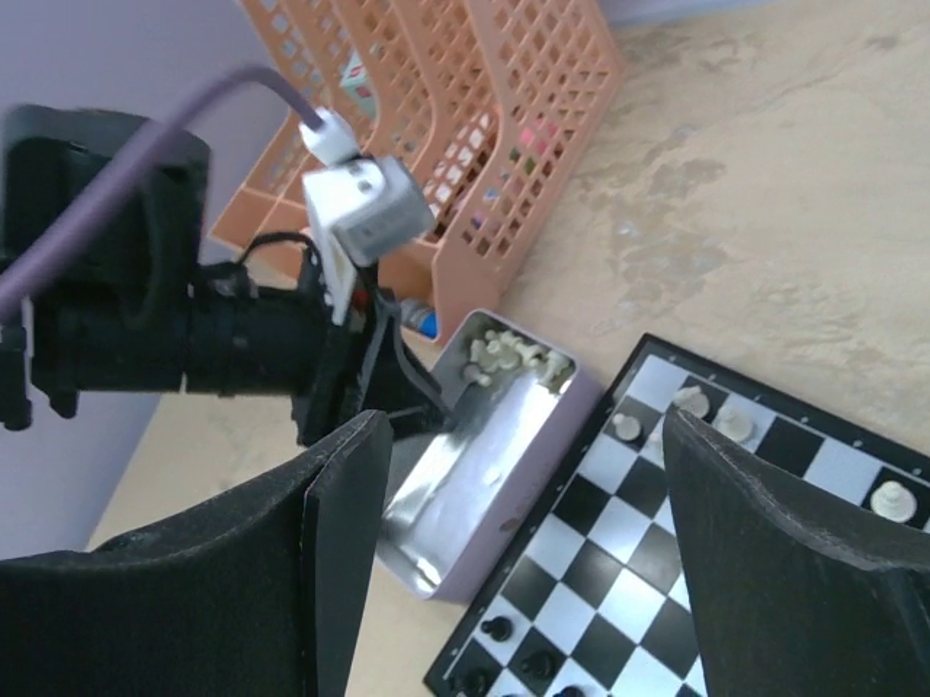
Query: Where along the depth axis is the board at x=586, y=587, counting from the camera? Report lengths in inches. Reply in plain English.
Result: Around 15.5 inches.
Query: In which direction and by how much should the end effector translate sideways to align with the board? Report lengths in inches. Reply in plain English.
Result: 1.4 inches right, more or less.
